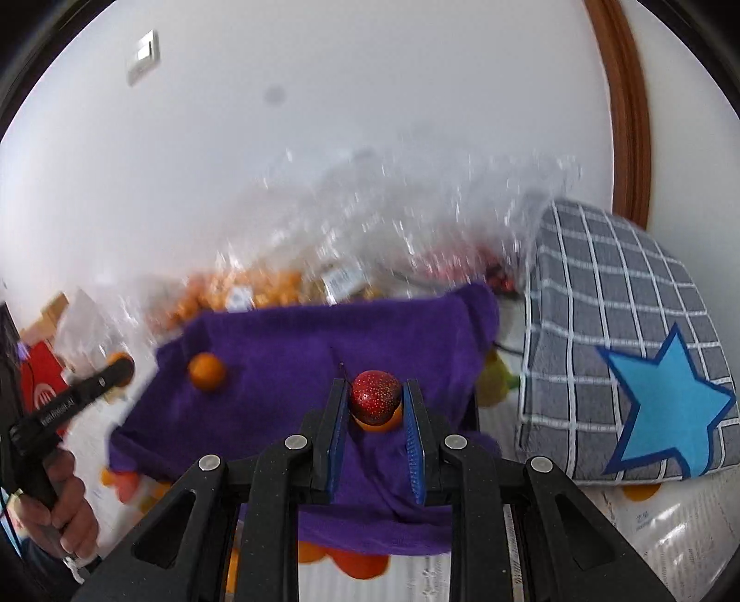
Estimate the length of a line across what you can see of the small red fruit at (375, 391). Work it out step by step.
Real size ≈ 2.3 cm
Edge pixels: (372, 425), (378, 370)
Apparent size = √((378 − 372)² + (425 − 370)²) = 55 px
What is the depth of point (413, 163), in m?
0.220
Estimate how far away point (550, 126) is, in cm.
30.4
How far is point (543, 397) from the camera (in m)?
0.169
